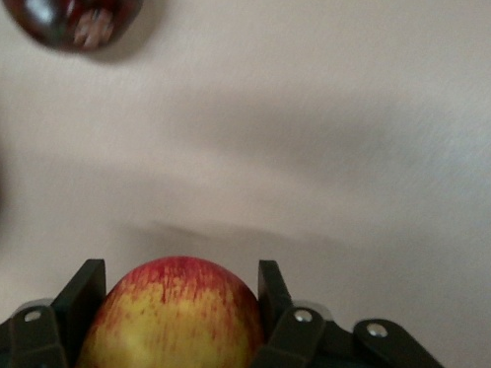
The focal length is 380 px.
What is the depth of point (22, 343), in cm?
9.6
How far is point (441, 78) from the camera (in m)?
0.188
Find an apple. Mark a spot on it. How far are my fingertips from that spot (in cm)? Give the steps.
Where the fingertips would meet: at (180, 289), depth ~ 16.4 cm
Apple: at (179, 318), depth ~ 11.5 cm
Forward = object depth - fingertip depth = 11.5 - 16.4 = -4.9 cm
Right of the fingertips ~ 0.3 cm
Down from the fingertips ~ -1.0 cm
Total distance = sqrt(forward**2 + right**2 + down**2) = sqrt((-4.9)**2 + 0.3**2 + (-1.0)**2) = 5.0 cm
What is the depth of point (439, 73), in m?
0.188
